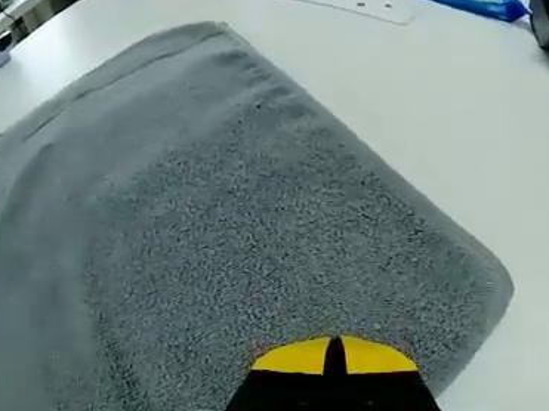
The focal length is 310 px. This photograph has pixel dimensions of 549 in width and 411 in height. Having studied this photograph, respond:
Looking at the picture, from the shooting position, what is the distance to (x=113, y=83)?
0.801 ft

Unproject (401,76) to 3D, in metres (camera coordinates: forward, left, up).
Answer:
(0.215, -0.096, 0.102)

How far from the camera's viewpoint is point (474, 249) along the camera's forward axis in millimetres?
122

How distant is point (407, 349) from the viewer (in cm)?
10.5

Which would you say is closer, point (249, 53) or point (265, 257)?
point (265, 257)

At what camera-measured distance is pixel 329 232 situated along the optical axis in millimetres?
140

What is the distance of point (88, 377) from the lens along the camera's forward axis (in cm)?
11.4

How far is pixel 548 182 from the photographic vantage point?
0.489 ft

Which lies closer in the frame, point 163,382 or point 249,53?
point 163,382

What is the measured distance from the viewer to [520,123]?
18.0 centimetres

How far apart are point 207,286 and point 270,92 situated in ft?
0.43

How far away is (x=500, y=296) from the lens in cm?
10.7

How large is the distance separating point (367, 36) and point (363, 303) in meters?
0.25

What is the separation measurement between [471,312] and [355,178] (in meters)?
0.09

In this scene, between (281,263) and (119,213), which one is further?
(119,213)

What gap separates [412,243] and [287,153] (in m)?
0.08

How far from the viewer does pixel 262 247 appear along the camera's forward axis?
14.1 centimetres

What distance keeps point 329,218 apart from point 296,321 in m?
0.05

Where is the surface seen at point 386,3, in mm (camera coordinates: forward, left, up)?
(304, -126, 246)

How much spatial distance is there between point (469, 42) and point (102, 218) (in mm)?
361

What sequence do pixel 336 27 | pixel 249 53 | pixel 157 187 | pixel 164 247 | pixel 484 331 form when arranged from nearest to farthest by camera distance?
pixel 484 331, pixel 164 247, pixel 157 187, pixel 249 53, pixel 336 27

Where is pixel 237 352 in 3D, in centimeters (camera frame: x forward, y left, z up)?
(11.7, 1.7, -5.9)

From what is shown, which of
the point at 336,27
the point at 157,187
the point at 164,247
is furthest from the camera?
the point at 336,27
